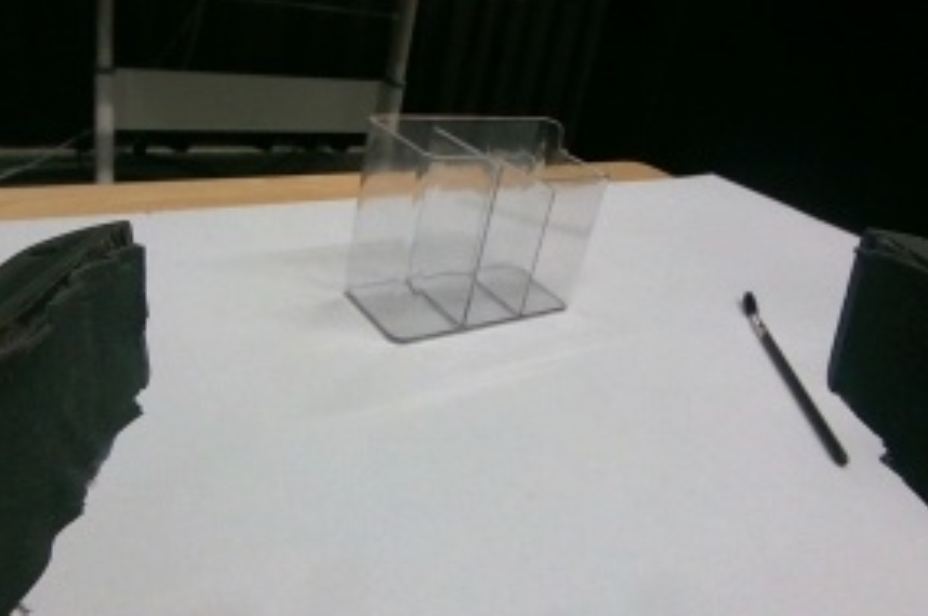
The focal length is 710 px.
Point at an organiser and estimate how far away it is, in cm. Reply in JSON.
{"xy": [472, 228], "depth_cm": 35.0}
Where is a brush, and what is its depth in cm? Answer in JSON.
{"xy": [793, 377], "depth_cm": 39.0}
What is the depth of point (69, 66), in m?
2.06
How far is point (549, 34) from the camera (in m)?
2.68
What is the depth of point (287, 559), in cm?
23.0
